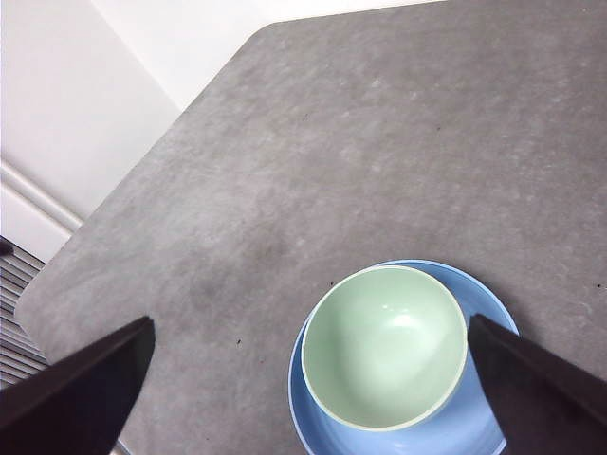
the green bowl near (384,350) distance along gripper axis = 22cm
jaw alignment to the green bowl = 7cm right, 17cm down
the blue plate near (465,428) from fingertips, gripper axes = 12cm right, 19cm down, 14cm forward
